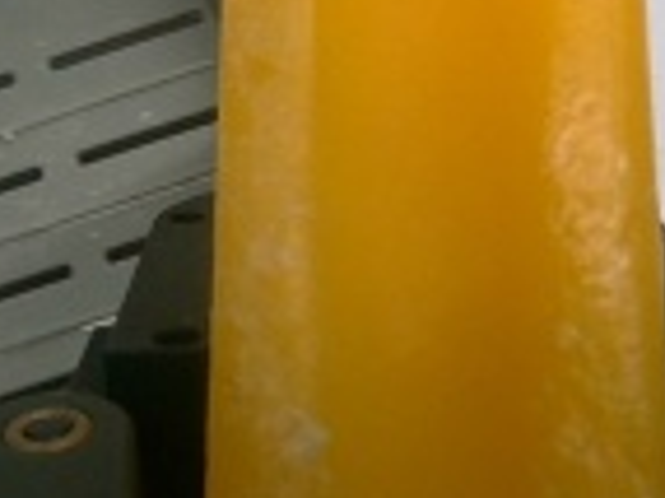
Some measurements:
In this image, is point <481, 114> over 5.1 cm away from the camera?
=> yes
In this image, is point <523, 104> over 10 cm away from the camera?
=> no
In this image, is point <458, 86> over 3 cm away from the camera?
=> yes
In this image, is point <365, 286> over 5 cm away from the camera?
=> yes
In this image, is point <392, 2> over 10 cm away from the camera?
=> no
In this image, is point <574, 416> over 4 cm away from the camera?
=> yes
